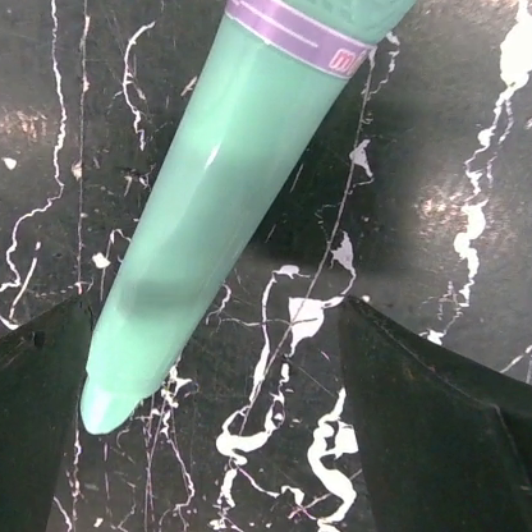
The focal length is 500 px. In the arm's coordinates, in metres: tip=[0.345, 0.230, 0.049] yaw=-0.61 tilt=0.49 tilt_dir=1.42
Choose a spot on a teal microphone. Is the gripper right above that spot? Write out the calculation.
Teal microphone: at (216, 174)
Spot straight below the gripper: (217, 297)
Error right in the image ≈ 0.002 m
Error up in the image ≈ 0.041 m
Image right, in the arm's axes = (cos(yaw), sin(yaw)) = (cos(-0.61), sin(-0.61)) = (0.820, -0.573)
Image up, in the arm's axes = (-sin(yaw), cos(yaw)) = (0.573, 0.820)
Move = error right × image right + error up × image up = 0.002 × (0.820, -0.573) + 0.041 × (0.573, 0.820) = (0.025, 0.032) m
Goal = tip + move = (0.345, 0.230) + (0.025, 0.032) = (0.370, 0.262) m
Length of the move = √(0.025² + 0.032²) = 0.041 m
Lined up (within 0.02 m)? 0.041 ≥ 0.02, so no
